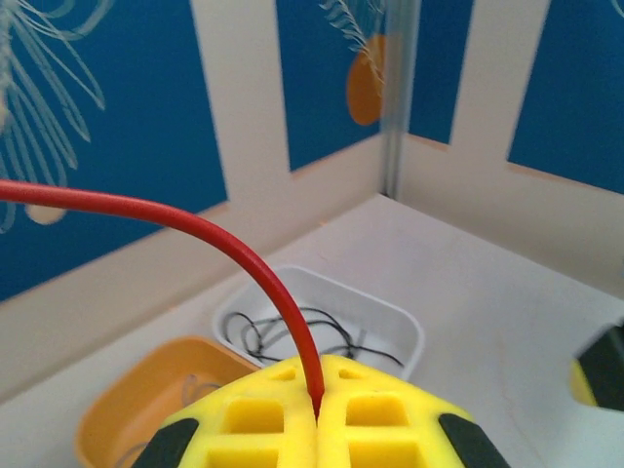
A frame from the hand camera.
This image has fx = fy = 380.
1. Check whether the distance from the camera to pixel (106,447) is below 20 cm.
nope
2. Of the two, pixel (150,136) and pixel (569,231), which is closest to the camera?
pixel (150,136)
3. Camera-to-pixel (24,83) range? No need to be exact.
37 cm
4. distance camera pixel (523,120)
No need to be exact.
63 cm
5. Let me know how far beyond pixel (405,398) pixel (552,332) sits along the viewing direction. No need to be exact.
45 cm
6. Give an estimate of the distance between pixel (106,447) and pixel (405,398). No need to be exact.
45 cm
